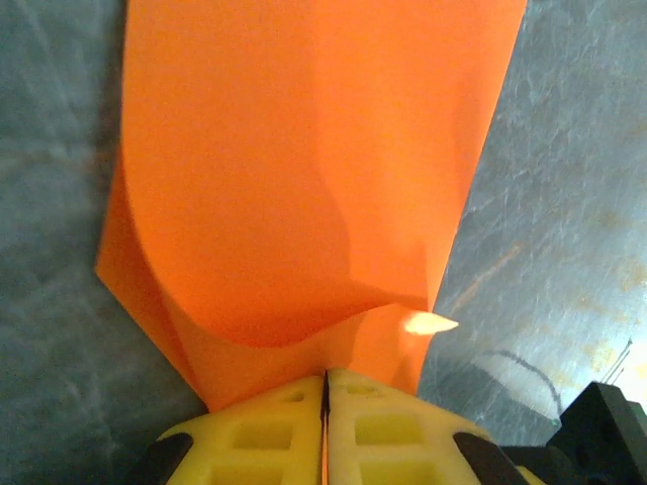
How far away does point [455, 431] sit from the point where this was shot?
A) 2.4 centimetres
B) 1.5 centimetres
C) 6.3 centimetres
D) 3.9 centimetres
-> C
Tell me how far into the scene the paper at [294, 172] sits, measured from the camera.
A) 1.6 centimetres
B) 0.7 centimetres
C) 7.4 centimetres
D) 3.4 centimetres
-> C
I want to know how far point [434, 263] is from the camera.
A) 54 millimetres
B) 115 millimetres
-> B
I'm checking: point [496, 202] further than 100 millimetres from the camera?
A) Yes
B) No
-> A
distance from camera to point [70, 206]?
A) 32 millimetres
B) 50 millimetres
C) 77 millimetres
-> B
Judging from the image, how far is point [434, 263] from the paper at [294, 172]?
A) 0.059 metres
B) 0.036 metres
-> A
